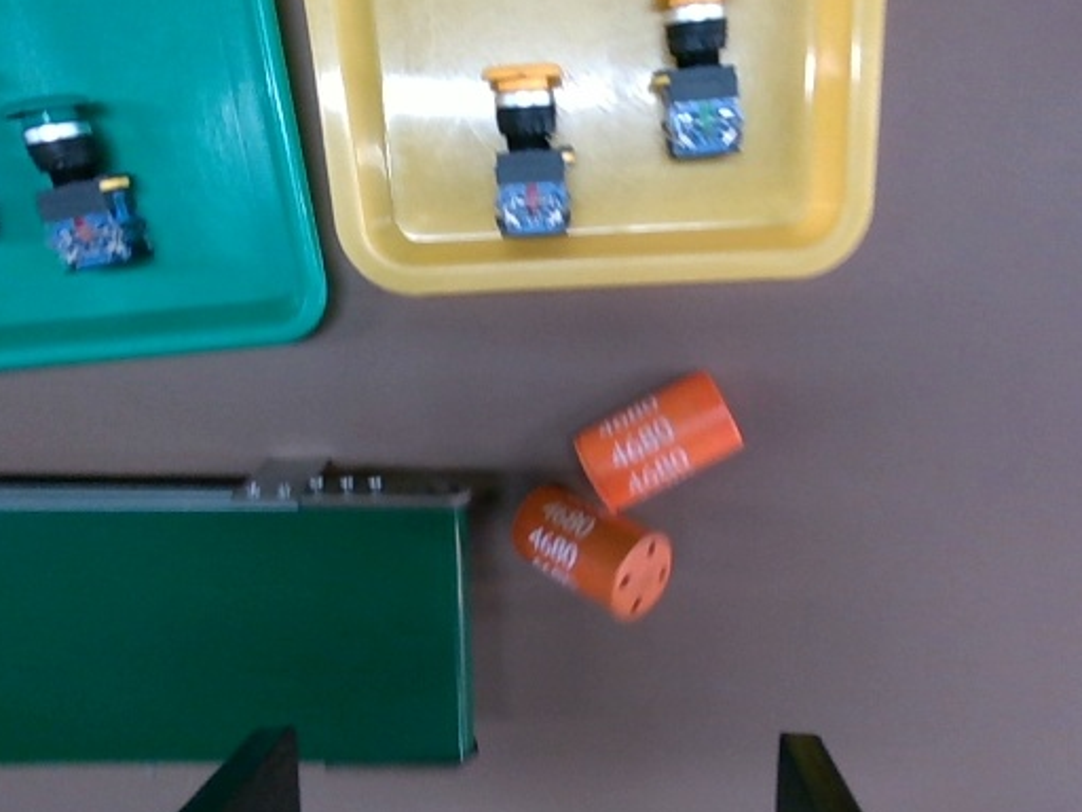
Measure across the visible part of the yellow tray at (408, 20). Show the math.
Physical size ≈ 26.6 cm
Edge pixels: (322, 119), (875, 119)
Size in pixels = 875 − 322 = 553 px
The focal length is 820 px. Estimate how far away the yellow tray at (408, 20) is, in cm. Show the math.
Depth = focal length × physical size ÷ size in pixels = 820 × 26.6 ÷ 553 = 39.4 cm
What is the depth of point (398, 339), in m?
0.444
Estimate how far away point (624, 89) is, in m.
0.410
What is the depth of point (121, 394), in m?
0.446
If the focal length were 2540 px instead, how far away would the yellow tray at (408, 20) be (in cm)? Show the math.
Depth = focal length × physical size ÷ size in pixels = 2540 × 26.6 ÷ 553 = 122.2 cm
